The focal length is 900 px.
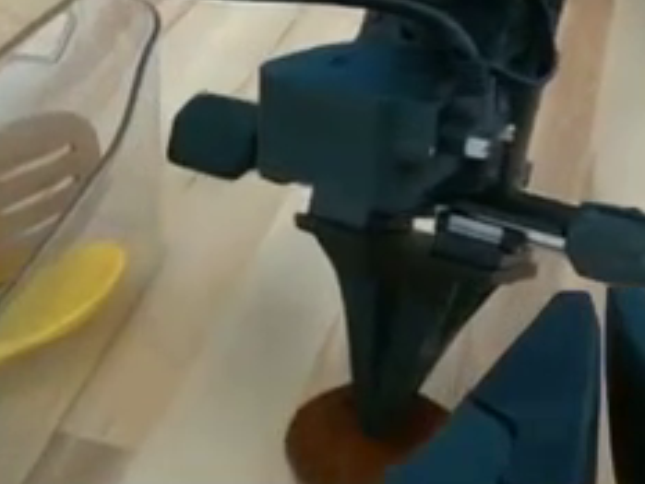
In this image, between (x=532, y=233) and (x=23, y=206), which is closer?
(x=532, y=233)

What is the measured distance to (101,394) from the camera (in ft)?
1.16

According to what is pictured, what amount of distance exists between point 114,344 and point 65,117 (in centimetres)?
8.8

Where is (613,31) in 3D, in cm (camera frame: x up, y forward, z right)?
(13.0, 52.8, 17.9)

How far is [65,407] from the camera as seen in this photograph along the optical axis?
0.35 m

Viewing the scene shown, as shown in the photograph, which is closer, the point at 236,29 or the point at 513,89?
the point at 513,89

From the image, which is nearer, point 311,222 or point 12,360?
point 311,222

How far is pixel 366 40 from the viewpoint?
280 mm

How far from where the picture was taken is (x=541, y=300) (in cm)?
37.5

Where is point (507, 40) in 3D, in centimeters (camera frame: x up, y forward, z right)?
(6.4, 27.6, 5.8)

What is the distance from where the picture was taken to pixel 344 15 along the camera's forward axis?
1.776 ft

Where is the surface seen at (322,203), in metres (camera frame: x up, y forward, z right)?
(0.012, 0.288, 0.001)

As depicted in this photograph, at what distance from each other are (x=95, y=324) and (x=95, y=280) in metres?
0.02

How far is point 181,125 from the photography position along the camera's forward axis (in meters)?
0.33

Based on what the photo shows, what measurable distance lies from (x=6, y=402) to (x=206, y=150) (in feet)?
0.38

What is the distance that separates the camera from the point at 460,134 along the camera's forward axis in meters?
0.27

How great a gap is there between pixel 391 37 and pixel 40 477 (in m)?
0.19

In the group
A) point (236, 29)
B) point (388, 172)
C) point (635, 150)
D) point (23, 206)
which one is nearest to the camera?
point (388, 172)

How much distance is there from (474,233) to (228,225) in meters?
0.16

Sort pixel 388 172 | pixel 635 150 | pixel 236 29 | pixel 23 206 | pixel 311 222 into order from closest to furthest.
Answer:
pixel 388 172, pixel 311 222, pixel 23 206, pixel 635 150, pixel 236 29

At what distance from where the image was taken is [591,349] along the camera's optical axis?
8.3 cm

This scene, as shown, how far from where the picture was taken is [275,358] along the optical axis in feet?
1.18

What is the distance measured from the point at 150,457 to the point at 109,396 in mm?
32
